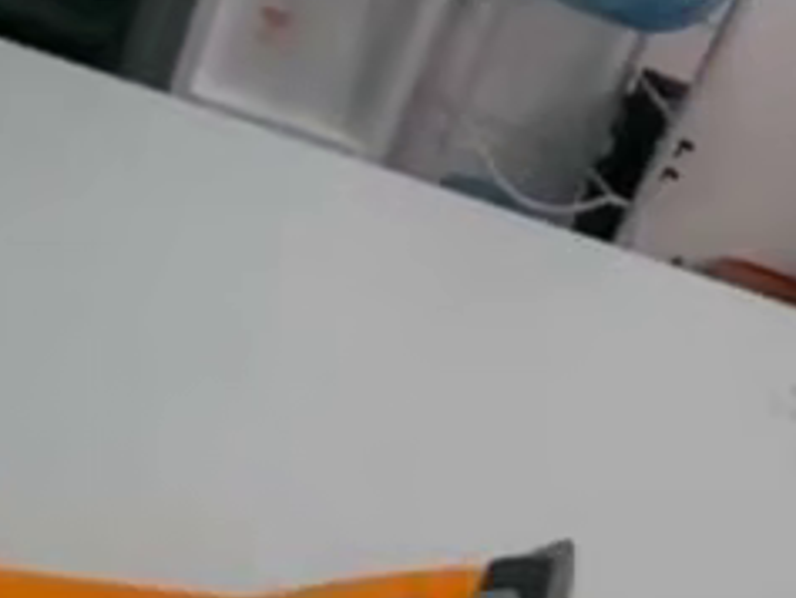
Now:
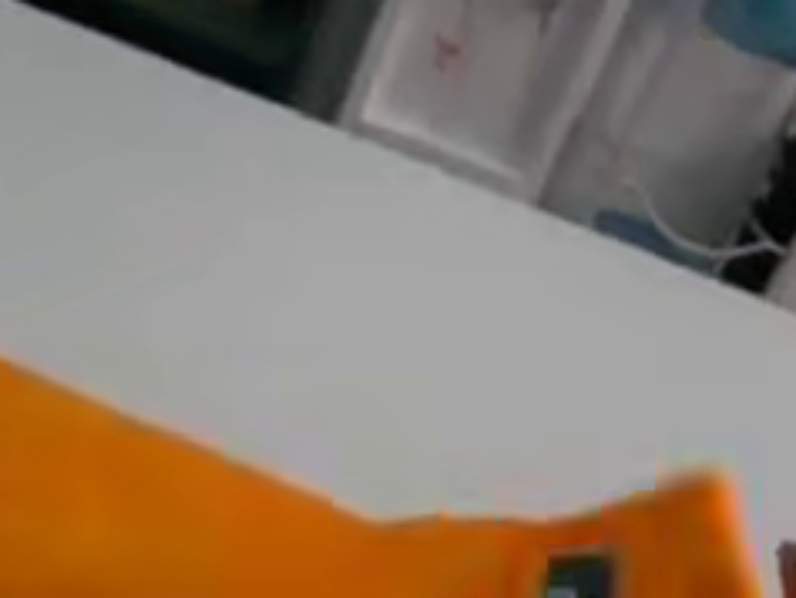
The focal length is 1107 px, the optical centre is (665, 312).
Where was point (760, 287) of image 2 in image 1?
[612, 238]
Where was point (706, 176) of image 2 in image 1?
[549, 135]
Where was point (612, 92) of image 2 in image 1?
[449, 56]
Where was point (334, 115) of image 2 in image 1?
[168, 88]
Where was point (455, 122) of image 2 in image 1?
[290, 92]
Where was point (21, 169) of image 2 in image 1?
out of view
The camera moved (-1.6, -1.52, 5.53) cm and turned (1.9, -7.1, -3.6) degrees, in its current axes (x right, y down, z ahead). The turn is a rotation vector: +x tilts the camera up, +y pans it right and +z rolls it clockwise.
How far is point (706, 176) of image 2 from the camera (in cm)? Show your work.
Same point in image 1: (549, 135)
Lens distortion: small
Without the rotation = (549, 135) rotated by (-1.9, 7.1, 3.6) degrees = (697, 171)
Disparity in x = 697 - 706 = -9 px, too small to triangulate
Depth ≈ 206.0 cm
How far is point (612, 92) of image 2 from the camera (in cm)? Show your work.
Same point in image 1: (449, 56)
Lens distortion: small
Without the rotation = (449, 56) rotated by (-1.9, 7.1, 3.6) degrees = (605, 90)
Disparity in x = 605 - 612 = -7 px, too small to triangulate
Depth ≈ 193.5 cm
